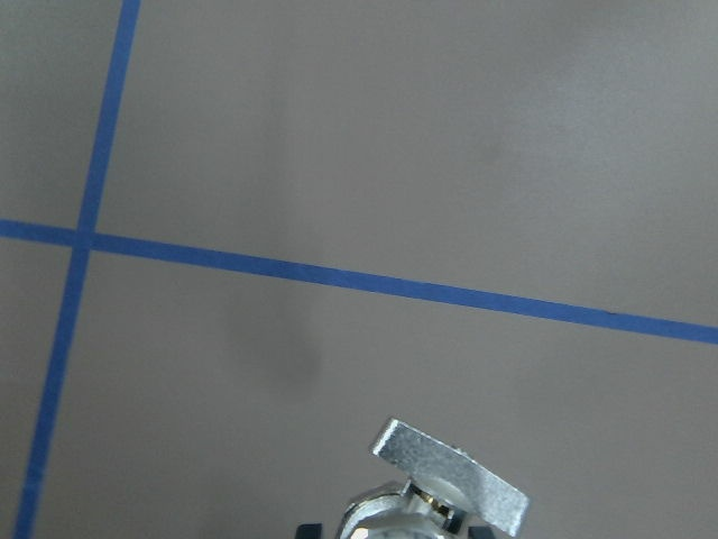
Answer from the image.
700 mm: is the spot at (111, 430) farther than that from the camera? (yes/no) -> no
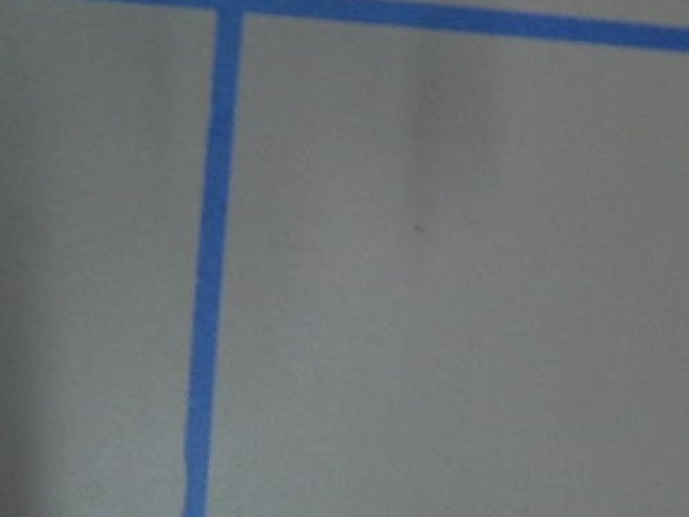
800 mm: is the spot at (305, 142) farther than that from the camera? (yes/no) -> no
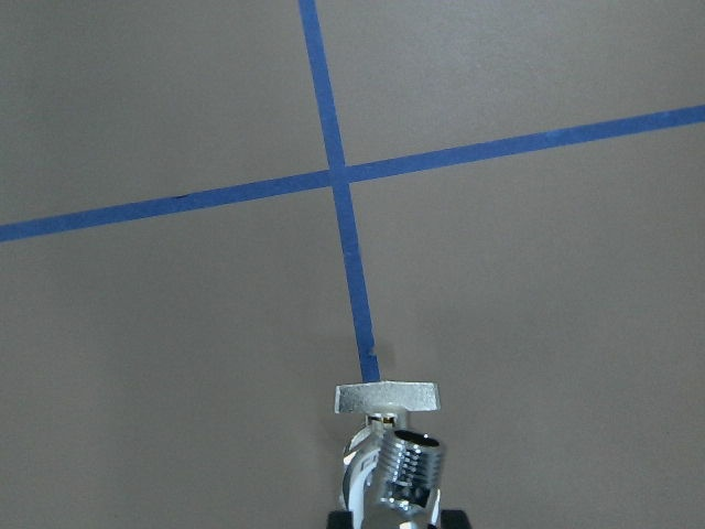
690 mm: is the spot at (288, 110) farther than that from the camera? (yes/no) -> no
